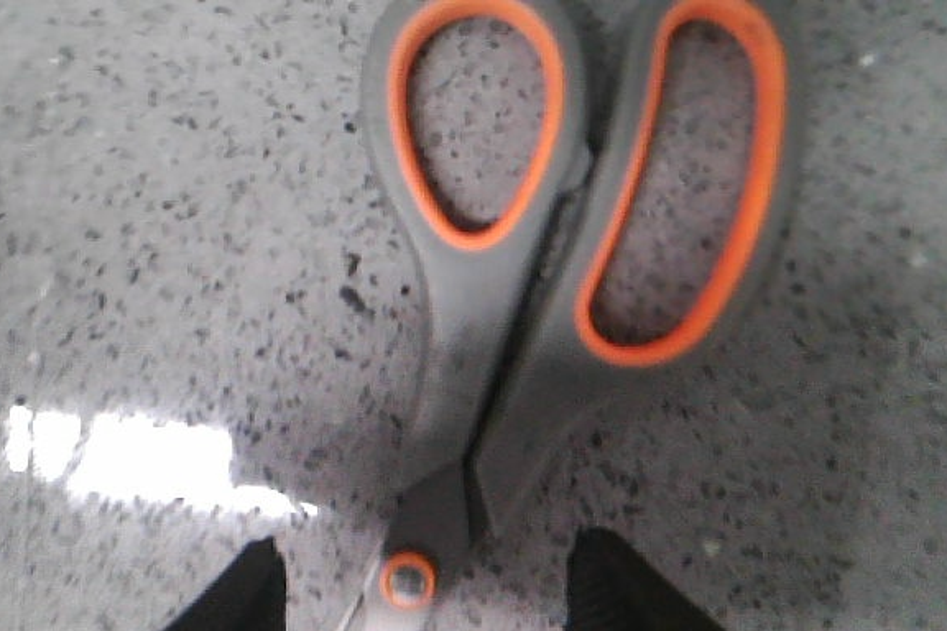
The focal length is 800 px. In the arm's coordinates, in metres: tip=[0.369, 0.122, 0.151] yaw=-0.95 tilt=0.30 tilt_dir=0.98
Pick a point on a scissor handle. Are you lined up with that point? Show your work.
Scissor handle: pixel (569, 368)
Spot straight below the gripper: (456, 535)
Gap right in the image ≈ 0.021 m
Gap up in the image ≈ 0.031 m
Image right, in the arm's axes = (cos(yaw), sin(yaw)) = (cos(-0.95), sin(-0.95)) = (0.582, -0.813)
Image up, in the arm's axes = (-sin(yaw), cos(yaw)) = (0.813, 0.582)
Move = gap right * image right + gap up * image up = 0.021 * (0.582, -0.813) + 0.031 * (0.813, 0.582) = (0.037, 0.001) m
New position = tip + move = (0.369, 0.122) + (0.037, 0.001) = (0.406, 0.123) m
Distance to move = sqrt(0.037^2 + 0.001^2) = 0.037 m
Lined up (within 0.02 m)? 0.037 >= 0.02, so no
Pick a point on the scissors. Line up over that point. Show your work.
Scissors: pixel (512, 370)
Spot straight below the gripper: (456, 535)
Gap right in the image ≈ 0.011 m
Gap up in the image ≈ 0.030 m
Image right, in the arm's axes = (cos(yaw), sin(yaw)) = (cos(-0.95), sin(-0.95)) = (0.582, -0.813)
Image up, in the arm's axes = (-sin(yaw), cos(yaw)) = (0.813, 0.582)
Move = gap right * image right + gap up * image up = 0.011 * (0.582, -0.813) + 0.030 * (0.813, 0.582) = (0.031, 0.009) m
New position = tip + move = (0.369, 0.122) + (0.031, 0.009) = (0.400, 0.131) m
Distance to move = sqrt(0.031^2 + 0.009^2) = 0.032 m
Lined up to begin with (within 0.02 m)? 0.032 >= 0.02, so no
